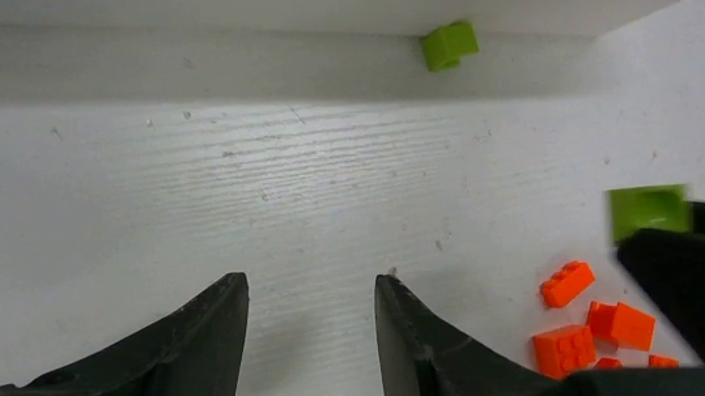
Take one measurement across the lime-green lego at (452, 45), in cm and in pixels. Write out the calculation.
Real span ≈ 2.1 cm
Edges: (424, 54), (474, 39)
Apparent span = √((474 − 424)² + (54 − 39)²) = 52 px
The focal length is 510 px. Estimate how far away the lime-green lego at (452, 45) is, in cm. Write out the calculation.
Depth = focal length × real span ÷ apparent span = 510 × 2.1 ÷ 52 = 20.6 cm
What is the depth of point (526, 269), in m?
0.227
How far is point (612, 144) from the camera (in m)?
0.251
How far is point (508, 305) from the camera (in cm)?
22.1
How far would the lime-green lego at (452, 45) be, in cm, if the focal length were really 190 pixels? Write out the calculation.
Depth = focal length × real span ÷ apparent span = 190 × 2.1 ÷ 52 = 7.7 cm
